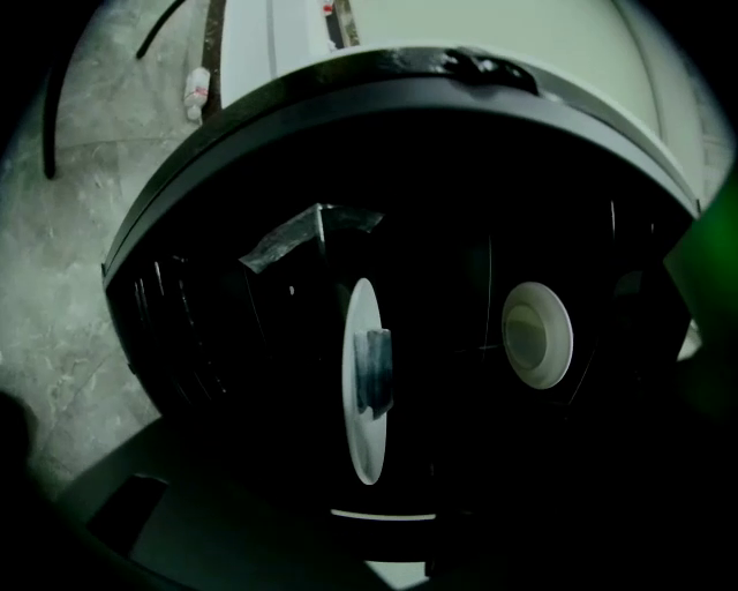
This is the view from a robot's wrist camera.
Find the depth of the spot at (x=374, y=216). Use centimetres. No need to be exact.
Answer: ~12 cm.
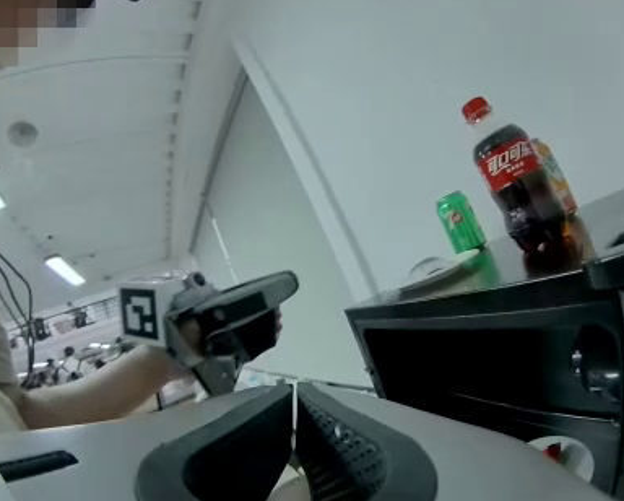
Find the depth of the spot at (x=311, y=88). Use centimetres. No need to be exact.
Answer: ~84 cm.
